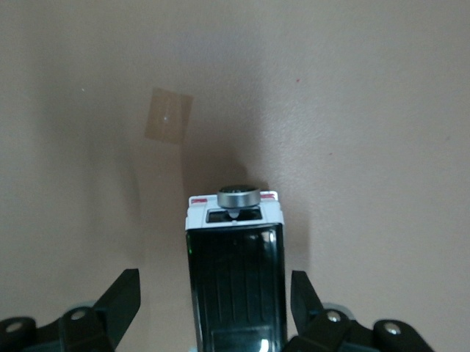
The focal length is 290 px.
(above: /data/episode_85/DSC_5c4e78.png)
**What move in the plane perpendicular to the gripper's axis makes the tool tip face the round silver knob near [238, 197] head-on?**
Right: 0.4 in, up: 2.1 in.

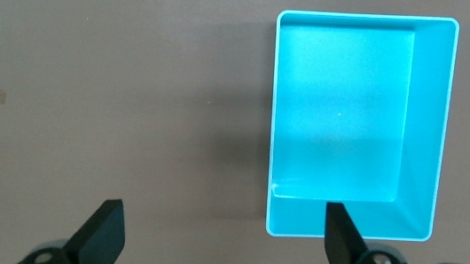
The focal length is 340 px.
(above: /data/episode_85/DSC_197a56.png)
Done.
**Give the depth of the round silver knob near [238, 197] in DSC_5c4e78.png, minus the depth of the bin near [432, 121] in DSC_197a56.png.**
-14.3 in.

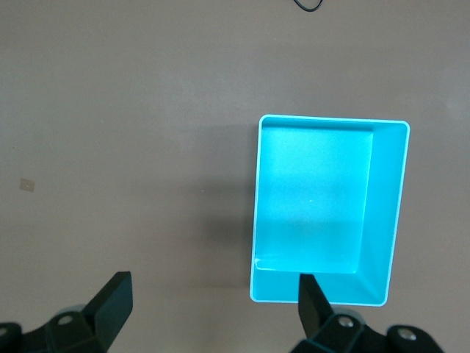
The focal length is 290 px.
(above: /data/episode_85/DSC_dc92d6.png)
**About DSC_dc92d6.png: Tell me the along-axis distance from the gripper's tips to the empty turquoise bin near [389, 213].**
Roughly 12.6 in.

